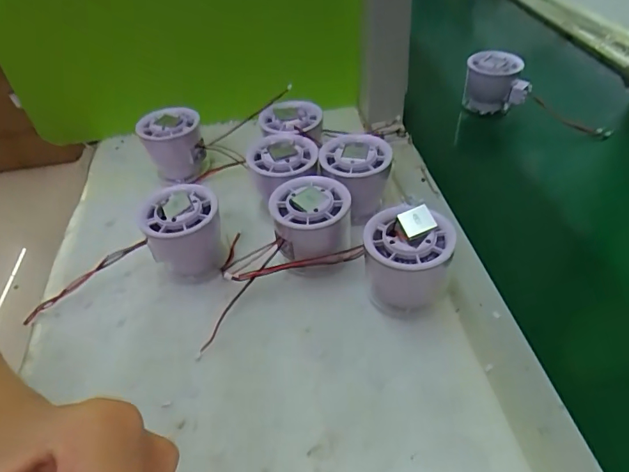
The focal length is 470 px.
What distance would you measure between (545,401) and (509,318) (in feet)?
0.195

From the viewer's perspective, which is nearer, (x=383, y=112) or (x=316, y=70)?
(x=316, y=70)

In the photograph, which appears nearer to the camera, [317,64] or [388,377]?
[388,377]

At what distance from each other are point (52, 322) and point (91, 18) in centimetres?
29.8

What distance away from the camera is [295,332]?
12.65 inches

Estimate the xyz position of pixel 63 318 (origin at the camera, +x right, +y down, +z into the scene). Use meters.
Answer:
(-0.186, 0.061, 0.352)

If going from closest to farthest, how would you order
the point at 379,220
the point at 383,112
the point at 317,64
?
the point at 379,220 → the point at 317,64 → the point at 383,112

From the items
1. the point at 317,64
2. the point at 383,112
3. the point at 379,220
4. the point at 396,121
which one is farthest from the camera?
the point at 383,112

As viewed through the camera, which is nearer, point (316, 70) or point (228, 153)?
point (316, 70)

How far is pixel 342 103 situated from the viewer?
51.5 centimetres

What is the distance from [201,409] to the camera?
28.6 centimetres

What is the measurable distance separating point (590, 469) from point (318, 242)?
205mm

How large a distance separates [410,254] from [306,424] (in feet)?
0.386

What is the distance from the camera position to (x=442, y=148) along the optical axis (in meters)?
0.628

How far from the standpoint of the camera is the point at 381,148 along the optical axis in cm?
38.2

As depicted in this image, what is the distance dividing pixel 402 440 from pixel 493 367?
8.0 cm

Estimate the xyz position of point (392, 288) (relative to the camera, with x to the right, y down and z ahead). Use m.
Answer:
(0.054, 0.036, 0.330)

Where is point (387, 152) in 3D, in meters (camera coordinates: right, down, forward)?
(0.057, -0.066, 0.375)

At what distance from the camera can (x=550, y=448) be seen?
261 mm

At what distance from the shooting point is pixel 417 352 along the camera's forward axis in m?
0.297

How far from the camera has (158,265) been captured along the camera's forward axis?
0.372 meters

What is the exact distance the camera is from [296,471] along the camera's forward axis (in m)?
0.254

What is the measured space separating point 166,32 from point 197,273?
0.196 meters
